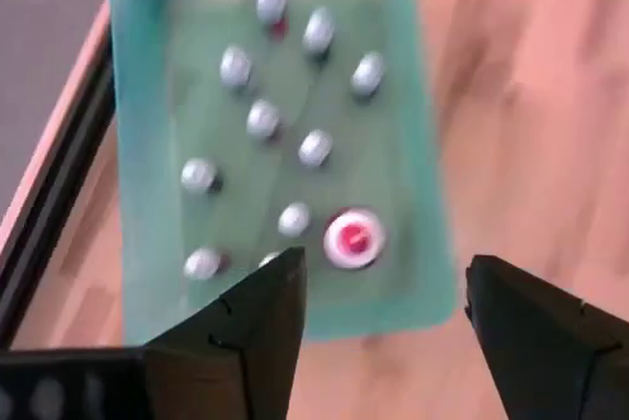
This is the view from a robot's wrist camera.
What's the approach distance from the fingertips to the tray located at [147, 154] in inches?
6.3 inches.

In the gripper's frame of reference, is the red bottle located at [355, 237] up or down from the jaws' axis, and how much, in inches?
Down: 1.3 inches.

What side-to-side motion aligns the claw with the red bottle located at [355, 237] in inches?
Left: 0.4 inches.

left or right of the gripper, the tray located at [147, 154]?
Left.

